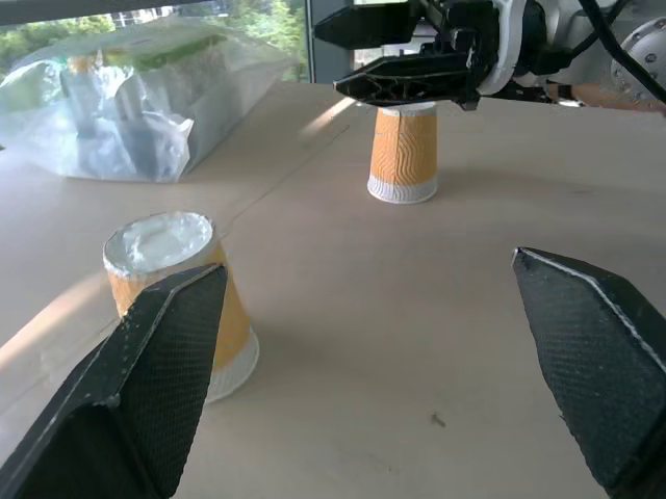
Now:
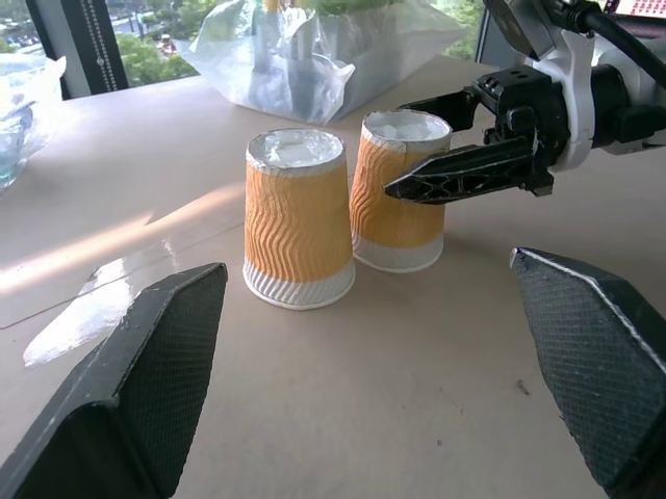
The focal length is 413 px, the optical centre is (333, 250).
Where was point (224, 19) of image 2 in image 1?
[25, 86]
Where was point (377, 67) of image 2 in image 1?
[216, 109]
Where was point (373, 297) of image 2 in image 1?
[284, 368]
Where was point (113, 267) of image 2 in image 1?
out of view
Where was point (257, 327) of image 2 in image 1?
hidden
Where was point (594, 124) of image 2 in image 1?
moved
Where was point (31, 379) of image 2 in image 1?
out of view
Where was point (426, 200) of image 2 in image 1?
moved
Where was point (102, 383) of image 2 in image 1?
on the gripper
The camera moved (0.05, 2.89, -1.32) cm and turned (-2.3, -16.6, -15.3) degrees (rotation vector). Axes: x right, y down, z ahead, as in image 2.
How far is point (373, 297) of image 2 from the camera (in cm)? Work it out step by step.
In image 1: (284, 368)
Lens distortion: small
Without the rotation = (284, 368) rotated by (2.3, 16.6, 15.3) degrees = (376, 349)
Disparity in y = 349 - 297 = 52 px
Pixels from centre = 349 - 250 = 99 px
Depth = (focal length · move down - pixels from centre · move ahead) / disparity = (413 · 2.89 - 99 · (-1.32)) / 52 = (1193.57 - (-130.68)) / 52 = 1324.25 / 52 = 25.5 cm
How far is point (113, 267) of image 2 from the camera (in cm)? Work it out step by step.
In image 1: out of view, so can't triangulate
Depth by eye ≈ 27.4 cm
